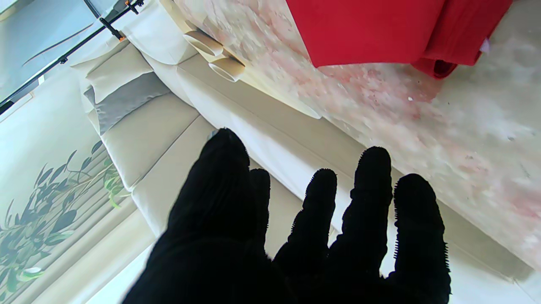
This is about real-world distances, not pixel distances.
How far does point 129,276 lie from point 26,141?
609 millimetres

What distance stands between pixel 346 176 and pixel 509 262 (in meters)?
0.224

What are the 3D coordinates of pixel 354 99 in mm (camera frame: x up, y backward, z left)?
(72, -295, -103)

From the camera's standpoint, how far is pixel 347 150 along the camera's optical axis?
1.326ft

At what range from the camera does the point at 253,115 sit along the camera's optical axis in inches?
20.13

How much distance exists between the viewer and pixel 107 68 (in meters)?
0.745

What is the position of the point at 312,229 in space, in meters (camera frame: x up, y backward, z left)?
(-0.038, -0.120, -0.020)

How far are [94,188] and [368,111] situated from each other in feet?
1.982

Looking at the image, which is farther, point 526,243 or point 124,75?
point 124,75

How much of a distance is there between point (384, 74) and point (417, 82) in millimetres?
33

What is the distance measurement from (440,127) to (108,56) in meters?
0.968

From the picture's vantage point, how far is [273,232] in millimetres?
378

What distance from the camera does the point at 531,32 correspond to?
121 millimetres

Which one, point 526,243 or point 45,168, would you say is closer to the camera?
point 526,243

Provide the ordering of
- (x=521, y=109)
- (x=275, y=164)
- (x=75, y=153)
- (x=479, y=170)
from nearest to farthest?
1. (x=521, y=109)
2. (x=479, y=170)
3. (x=275, y=164)
4. (x=75, y=153)

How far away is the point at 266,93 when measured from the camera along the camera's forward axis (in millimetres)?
546

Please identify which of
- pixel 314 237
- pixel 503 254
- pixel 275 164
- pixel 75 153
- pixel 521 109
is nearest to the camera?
pixel 314 237

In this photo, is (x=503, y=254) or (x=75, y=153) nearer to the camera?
(x=503, y=254)

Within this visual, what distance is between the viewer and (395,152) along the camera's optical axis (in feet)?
1.017

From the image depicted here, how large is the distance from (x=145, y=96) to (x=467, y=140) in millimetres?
694

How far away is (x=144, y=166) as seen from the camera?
51.0 cm

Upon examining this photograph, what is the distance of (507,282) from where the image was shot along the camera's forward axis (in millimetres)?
281

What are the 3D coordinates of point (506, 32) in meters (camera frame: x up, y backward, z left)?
(0.071, -0.129, -0.134)
